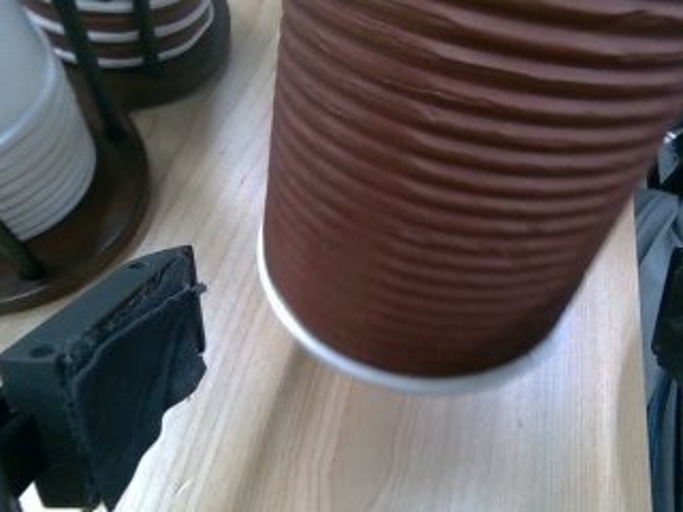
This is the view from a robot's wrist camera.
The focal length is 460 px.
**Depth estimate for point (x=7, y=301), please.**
6.5 in

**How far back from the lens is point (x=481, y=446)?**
7.1 in

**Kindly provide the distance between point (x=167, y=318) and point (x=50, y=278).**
4.5 in

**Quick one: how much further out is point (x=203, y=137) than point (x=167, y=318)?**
5.5 in

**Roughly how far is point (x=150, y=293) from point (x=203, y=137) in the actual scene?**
6.2 in

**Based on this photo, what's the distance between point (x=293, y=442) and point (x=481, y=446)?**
2.9 in

